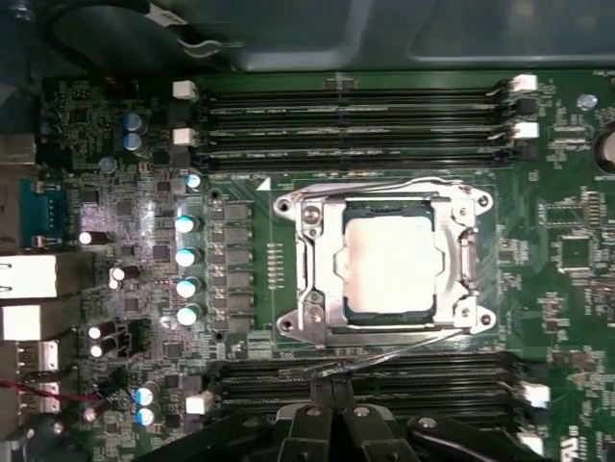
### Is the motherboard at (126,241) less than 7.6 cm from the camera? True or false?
False

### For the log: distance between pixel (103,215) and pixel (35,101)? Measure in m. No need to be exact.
Approximately 0.06 m

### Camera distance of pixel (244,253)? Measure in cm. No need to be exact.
Approximately 17 cm

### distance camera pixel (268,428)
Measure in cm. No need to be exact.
Approximately 10 cm

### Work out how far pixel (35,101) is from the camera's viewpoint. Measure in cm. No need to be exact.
Approximately 18 cm

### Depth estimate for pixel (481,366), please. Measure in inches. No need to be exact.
Approximately 7 in

